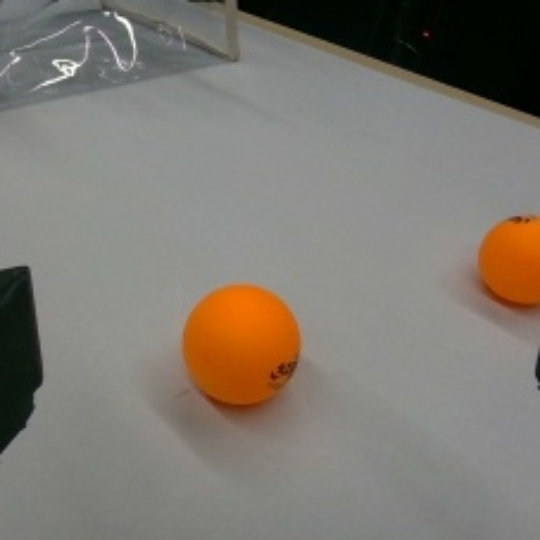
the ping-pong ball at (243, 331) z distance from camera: 161 millimetres.
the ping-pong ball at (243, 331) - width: 38 millimetres.
